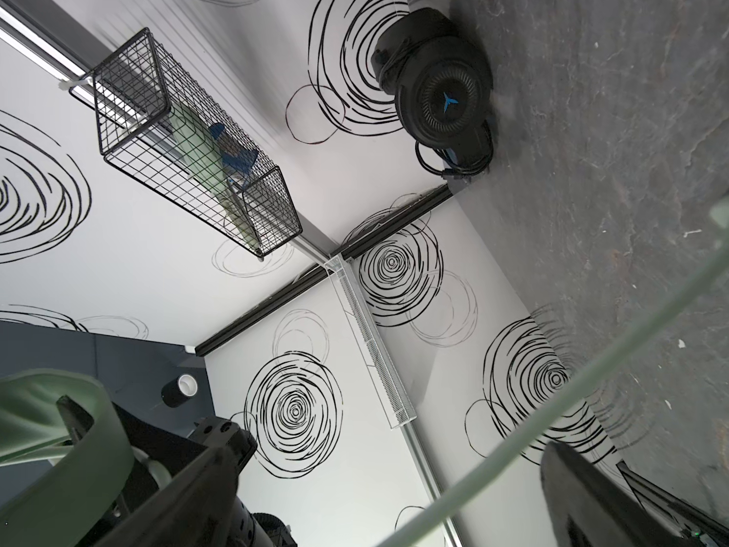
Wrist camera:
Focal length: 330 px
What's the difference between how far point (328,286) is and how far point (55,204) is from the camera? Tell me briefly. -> Looks like 460 mm.
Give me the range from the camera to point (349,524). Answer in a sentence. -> The depth is 814 mm.
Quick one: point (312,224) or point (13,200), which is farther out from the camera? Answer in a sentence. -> Point (312,224) is further.
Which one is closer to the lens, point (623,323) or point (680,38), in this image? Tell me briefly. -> Point (680,38), I think.
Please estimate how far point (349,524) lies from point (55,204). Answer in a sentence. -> The distance is about 864 mm.
